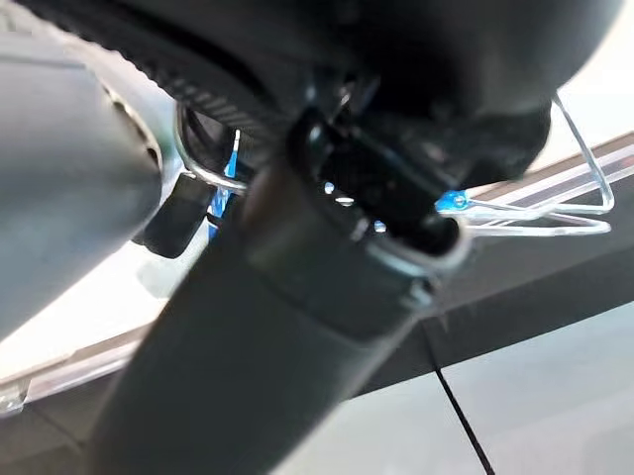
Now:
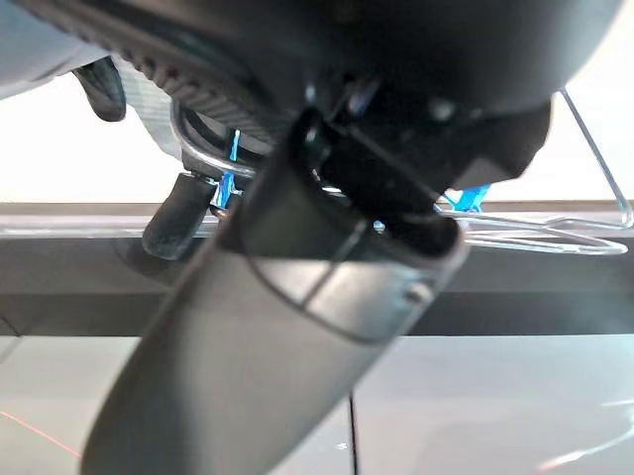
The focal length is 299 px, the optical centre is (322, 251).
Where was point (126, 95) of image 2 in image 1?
hidden
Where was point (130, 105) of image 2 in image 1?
hidden
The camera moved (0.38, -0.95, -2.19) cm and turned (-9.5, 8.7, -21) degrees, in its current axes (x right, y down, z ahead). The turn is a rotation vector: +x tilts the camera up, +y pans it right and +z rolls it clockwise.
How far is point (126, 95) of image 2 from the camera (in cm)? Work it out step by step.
Match in image 1: hidden, so can't triangulate
Depth by eye ~ 51.1 cm
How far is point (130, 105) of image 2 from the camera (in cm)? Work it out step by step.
Match in image 1: hidden, so can't triangulate
Depth by eye ~ 51.9 cm
